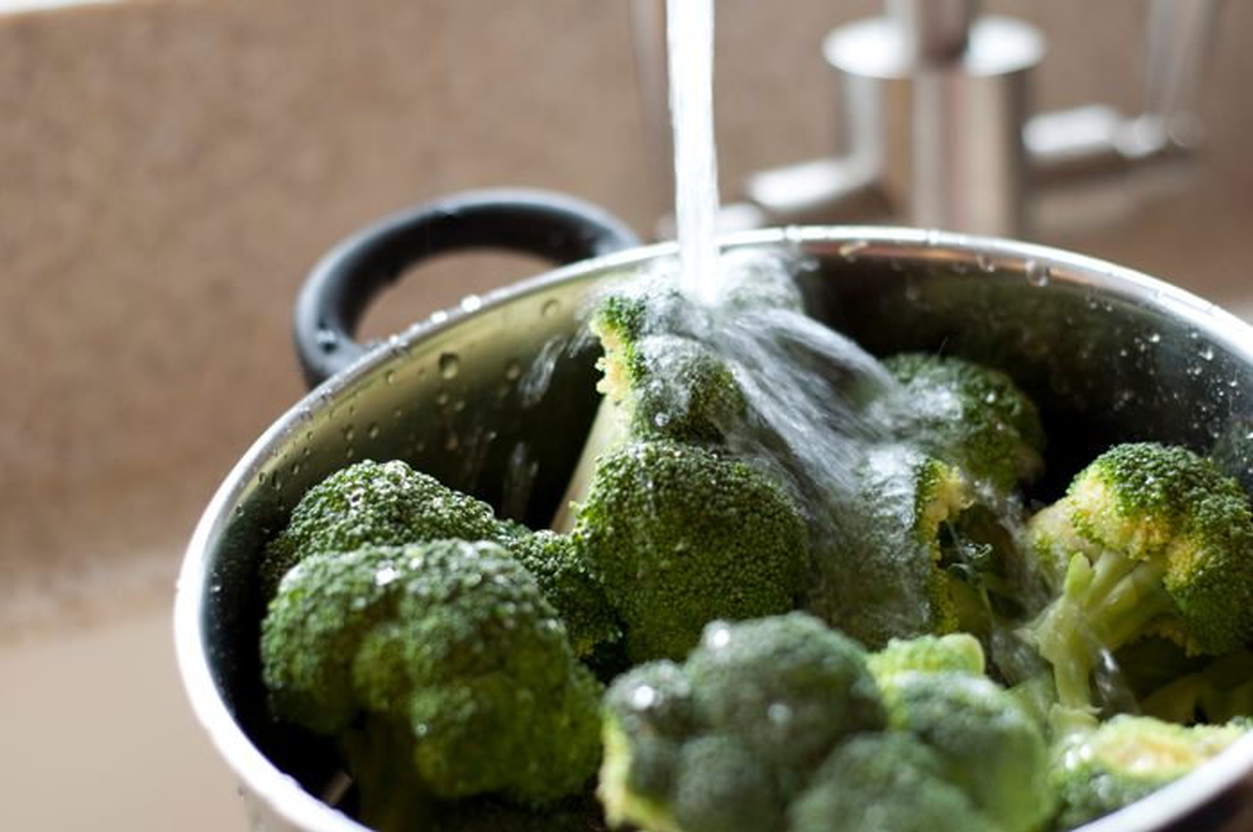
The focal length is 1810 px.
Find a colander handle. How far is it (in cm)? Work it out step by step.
Location: (430, 238)
Edge pixels: (298, 314), (588, 203)
Size in pixels = sqrt((588 - 298)^2 + (314 - 203)^2) = 311 px
Actual size: about 7.0 cm
Distance from the camera = focal length * actual size / size in pixels = 1810 * 7.0 / 311 = 40.7 cm
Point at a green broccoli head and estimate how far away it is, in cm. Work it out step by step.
Location: (434, 673)
Edge pixels: (272, 602), (598, 745)
Size in pixels = sqrt((598 - 272)^2 + (745 - 602)^2) = 356 px
Actual size: about 5.9 cm
Distance from the camera = focal length * actual size / size in pixels = 1810 * 5.9 / 356 = 30.0 cm
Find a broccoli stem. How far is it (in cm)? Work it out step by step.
Location: (1096, 618)
Edge pixels: (1058, 702), (1153, 557)
Size in pixels = sqrt((1153 - 1058)^2 + (702 - 557)^2) = 173 px
Actual size: about 3.3 cm
Distance from the camera = focal length * actual size / size in pixels = 1810 * 3.3 / 173 = 34.5 cm
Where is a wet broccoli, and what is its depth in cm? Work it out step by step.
Location: (375, 516)
Edge pixels: (265, 548), (491, 507)
Size in pixels = sqrt((491 - 265)^2 + (548 - 507)^2) = 230 px
Actual size: about 4.3 cm
Distance from the camera = focal length * actual size / size in pixels = 1810 * 4.3 / 230 = 33.8 cm
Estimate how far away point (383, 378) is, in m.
0.37
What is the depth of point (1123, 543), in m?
0.35
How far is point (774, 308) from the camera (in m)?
0.38
